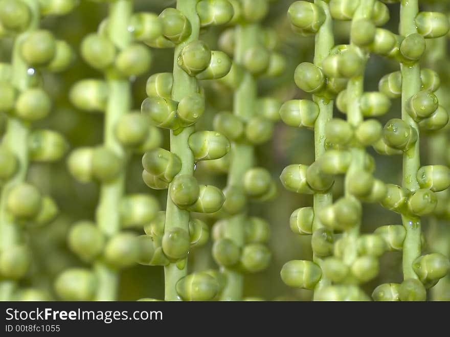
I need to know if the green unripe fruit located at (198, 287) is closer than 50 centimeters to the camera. yes
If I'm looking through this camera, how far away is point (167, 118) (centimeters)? 19.8
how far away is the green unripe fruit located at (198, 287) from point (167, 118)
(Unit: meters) 0.037
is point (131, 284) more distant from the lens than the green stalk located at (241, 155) yes
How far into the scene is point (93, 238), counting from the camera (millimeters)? 179
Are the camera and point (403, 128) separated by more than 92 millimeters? yes
